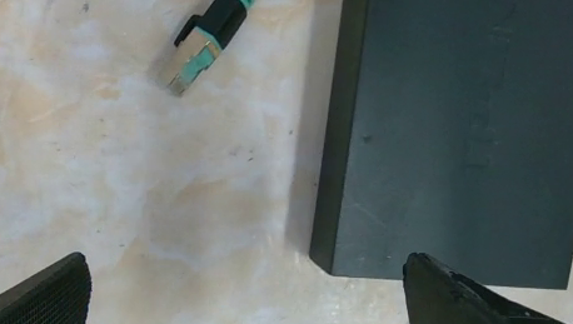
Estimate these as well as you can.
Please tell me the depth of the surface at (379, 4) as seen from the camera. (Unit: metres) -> About 0.184 m.
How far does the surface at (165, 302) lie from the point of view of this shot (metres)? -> Depth: 0.198 m.
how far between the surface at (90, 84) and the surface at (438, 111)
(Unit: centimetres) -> Around 12.1 cm, point to point.
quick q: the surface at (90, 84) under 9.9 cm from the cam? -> no
